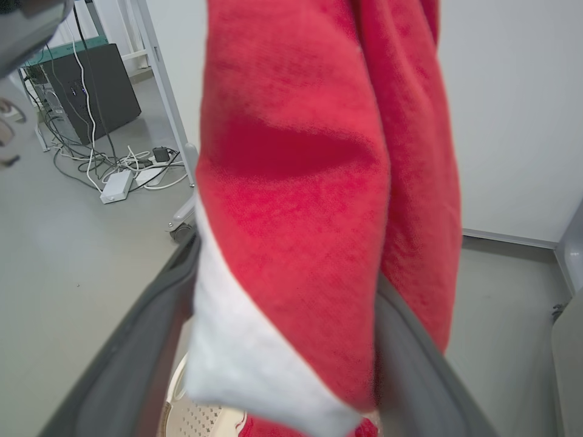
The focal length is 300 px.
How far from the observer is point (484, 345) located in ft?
1.915

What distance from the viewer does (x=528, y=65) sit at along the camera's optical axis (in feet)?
1.624

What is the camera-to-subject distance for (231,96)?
69 mm

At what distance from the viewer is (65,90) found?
1420mm

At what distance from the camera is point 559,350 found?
0.421 m

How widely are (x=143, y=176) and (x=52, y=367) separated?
0.817 meters

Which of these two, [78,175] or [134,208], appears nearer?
[134,208]

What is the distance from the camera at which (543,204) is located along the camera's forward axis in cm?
62.3

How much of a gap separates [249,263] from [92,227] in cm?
116.7

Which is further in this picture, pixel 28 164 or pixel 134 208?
pixel 28 164

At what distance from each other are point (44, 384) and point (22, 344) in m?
0.154

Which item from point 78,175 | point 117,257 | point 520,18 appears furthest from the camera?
point 78,175

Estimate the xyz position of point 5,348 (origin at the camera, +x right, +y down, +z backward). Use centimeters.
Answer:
(-68.2, 31.0, -64.4)

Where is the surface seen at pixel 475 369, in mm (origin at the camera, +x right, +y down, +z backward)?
(336, 275, -550)

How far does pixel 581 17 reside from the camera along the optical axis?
0.434 meters

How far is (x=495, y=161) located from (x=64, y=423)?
0.732m

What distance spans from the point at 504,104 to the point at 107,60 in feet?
6.659

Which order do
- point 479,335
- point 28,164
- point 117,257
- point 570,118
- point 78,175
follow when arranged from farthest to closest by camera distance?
1. point 28,164
2. point 78,175
3. point 117,257
4. point 479,335
5. point 570,118

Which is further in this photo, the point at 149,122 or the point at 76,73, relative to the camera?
the point at 149,122

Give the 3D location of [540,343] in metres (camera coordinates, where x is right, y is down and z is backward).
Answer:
(0.478, 0.240, -0.576)

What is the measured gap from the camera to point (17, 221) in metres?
1.086

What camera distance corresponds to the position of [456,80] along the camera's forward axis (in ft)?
1.794

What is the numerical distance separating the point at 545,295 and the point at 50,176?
6.299 ft
